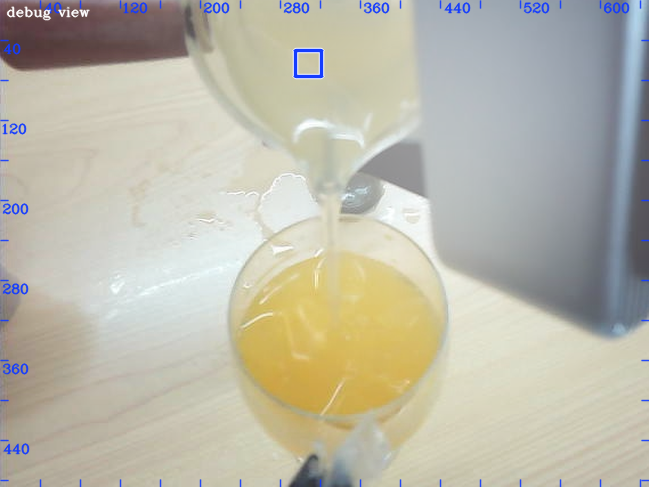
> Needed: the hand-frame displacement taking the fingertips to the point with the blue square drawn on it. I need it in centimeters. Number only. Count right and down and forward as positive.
-0.7, -6.2, 7.0
